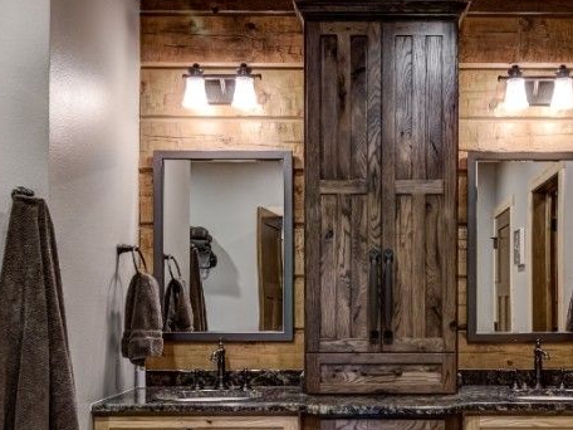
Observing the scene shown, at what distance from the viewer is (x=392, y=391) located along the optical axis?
3064mm

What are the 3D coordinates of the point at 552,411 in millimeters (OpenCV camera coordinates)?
(993, 730, 2662)

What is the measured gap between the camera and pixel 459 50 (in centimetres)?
344

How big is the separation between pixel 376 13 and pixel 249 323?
4.73 feet

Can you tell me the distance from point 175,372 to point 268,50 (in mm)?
1537

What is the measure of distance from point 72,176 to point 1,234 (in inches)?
16.5

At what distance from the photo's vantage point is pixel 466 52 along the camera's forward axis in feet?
11.8

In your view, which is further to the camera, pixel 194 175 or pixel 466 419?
pixel 194 175

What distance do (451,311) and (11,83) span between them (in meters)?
1.78

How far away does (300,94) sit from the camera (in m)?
3.65

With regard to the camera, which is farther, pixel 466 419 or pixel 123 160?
pixel 123 160

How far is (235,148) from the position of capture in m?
3.63

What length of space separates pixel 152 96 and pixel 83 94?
30.1 inches

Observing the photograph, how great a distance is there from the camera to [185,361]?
353cm

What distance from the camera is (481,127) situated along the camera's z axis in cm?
352

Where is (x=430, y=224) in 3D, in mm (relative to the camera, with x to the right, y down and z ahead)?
(602, 42, 3117)

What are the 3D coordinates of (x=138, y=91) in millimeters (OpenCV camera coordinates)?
(-647, -541, 3718)

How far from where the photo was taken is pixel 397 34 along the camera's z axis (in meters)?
3.23

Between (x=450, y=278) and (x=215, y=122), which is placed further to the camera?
(x=215, y=122)

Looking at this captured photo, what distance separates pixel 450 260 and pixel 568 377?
0.82 meters

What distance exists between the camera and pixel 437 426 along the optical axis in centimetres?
269
